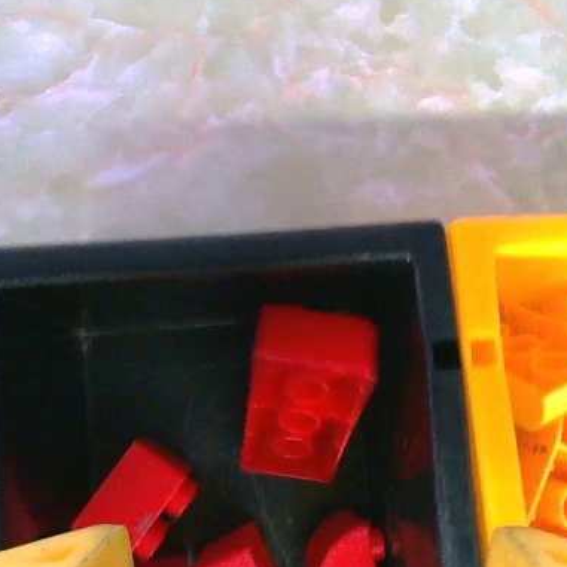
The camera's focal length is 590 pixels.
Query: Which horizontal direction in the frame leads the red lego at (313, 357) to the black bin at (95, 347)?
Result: left
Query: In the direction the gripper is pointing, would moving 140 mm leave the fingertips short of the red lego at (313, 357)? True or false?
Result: false
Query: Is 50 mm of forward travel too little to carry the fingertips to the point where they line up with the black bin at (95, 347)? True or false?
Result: true
